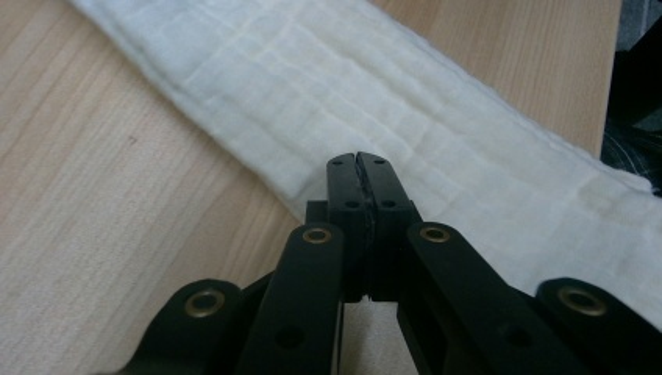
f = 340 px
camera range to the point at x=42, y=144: 10.3 centimetres.
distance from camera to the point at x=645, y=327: 5.4 centimetres.
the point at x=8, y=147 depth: 10.2 centimetres.
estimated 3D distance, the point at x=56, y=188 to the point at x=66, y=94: 3.2 centimetres.
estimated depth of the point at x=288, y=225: 10.8 centimetres.
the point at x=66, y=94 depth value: 10.9 centimetres.
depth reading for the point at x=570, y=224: 10.8 centimetres.
